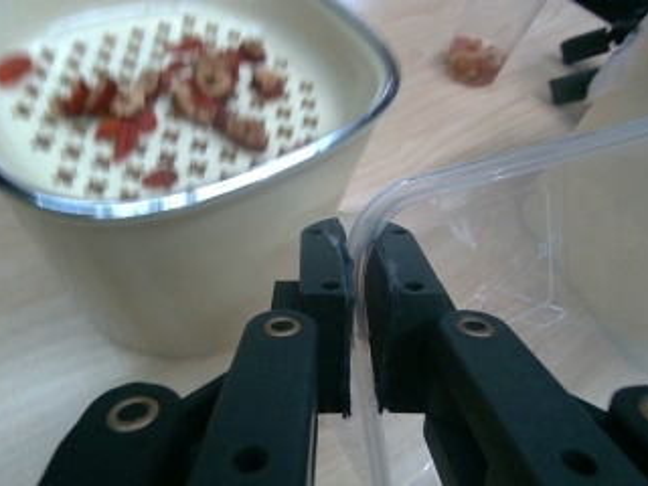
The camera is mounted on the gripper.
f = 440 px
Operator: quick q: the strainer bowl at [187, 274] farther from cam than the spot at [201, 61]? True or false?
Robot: False
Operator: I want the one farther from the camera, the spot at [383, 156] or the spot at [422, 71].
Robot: The spot at [422, 71]
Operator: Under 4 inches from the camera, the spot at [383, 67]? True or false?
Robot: False
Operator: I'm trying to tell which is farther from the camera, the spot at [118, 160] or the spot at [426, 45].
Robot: The spot at [426, 45]
